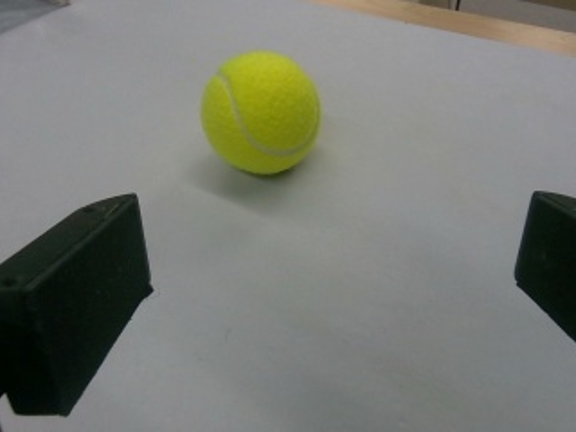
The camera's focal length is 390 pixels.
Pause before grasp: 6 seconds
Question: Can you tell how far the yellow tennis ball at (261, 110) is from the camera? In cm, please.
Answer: 19.3 cm

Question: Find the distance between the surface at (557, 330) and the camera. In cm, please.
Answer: 16.5 cm

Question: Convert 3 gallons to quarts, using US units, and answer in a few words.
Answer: 12 quarts

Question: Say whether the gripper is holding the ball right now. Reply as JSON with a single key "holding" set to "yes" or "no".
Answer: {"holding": "no"}

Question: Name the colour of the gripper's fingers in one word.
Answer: Black

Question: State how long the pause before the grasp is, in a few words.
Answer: 6 seconds

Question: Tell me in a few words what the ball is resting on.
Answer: A pale, flat surface

